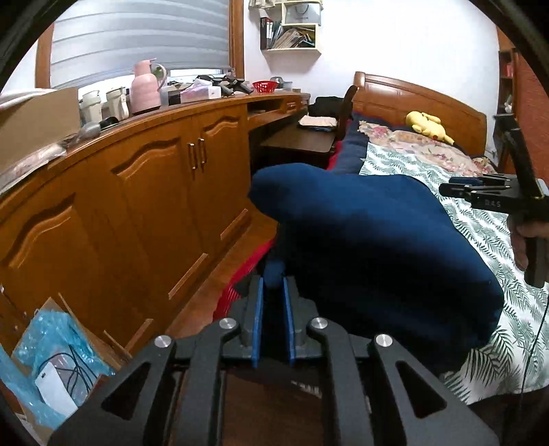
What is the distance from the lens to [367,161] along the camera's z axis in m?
0.748

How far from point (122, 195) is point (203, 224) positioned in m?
0.391

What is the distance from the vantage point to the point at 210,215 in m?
0.840

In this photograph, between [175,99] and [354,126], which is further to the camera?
[354,126]

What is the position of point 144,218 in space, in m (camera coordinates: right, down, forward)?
(-0.371, -0.029, 0.527)

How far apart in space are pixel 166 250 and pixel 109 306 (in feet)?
0.906

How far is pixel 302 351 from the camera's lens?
2.55 inches

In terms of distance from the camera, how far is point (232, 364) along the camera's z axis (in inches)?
2.45

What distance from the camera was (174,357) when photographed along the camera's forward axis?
5.9cm

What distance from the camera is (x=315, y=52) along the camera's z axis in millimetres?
1399

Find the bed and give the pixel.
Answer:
(498, 223)

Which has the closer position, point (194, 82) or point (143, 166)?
point (143, 166)

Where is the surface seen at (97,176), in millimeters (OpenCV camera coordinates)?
(-404, -120, 351)

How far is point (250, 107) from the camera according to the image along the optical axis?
1.065m

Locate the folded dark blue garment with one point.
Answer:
(377, 247)

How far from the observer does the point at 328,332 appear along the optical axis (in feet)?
0.226

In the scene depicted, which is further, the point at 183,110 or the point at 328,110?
the point at 328,110

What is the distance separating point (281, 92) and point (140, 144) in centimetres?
149.0

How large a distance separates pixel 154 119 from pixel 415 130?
173.9 cm

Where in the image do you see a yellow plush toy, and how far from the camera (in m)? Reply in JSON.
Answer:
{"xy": [427, 125], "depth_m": 1.212}
